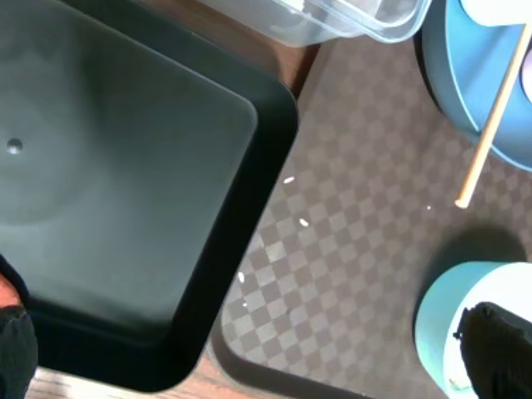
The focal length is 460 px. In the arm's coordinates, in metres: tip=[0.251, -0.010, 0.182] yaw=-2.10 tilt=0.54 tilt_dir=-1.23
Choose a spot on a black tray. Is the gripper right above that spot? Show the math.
Black tray: at (74, 126)
Spot straight below the gripper: (127, 206)
Error right in the image ~ -0.029 m
Error up in the image ~ 0.046 m
Image right, in the arm's axes = (cos(yaw), sin(yaw)) = (cos(-2.10), sin(-2.10)) = (-0.505, -0.863)
Image up, in the arm's axes = (-sin(yaw), cos(yaw)) = (0.863, -0.505)
Move = error right * image right + error up * image up = -0.029 * (-0.505, -0.863) + 0.046 * (0.863, -0.505) = (0.054, 0.002) m
New position = tip + move = (0.251, -0.010) + (0.054, 0.002) = (0.305, -0.008) m
Distance to move = sqrt(0.054**2 + 0.002**2) = 0.054 m
Lined up (within 0.02 m)? 0.054 >= 0.02, so no
